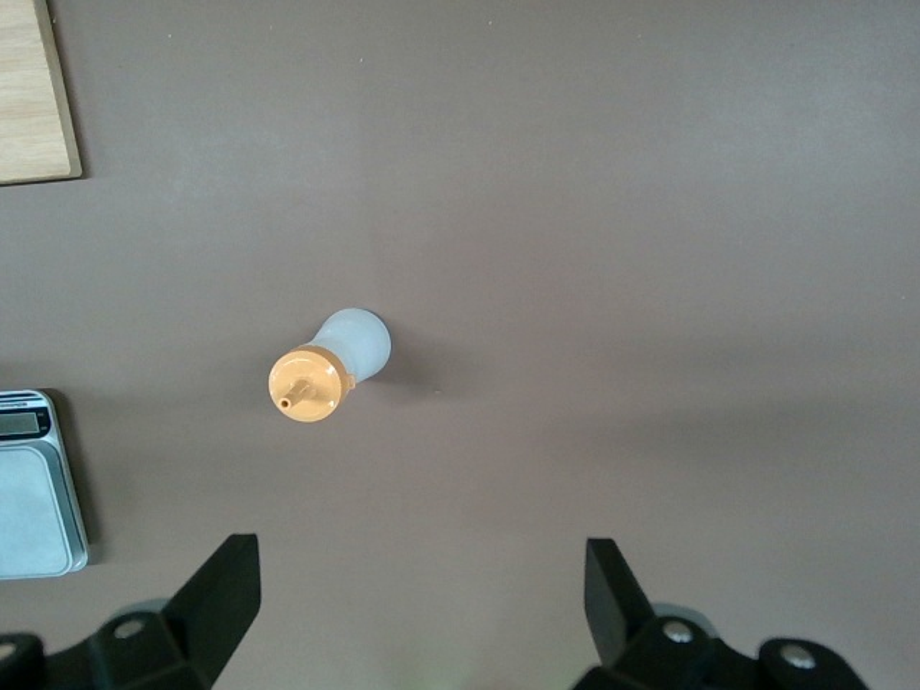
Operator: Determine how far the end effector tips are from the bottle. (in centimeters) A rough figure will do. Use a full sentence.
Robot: The bottle sits 25 cm from the gripper's fingertips.
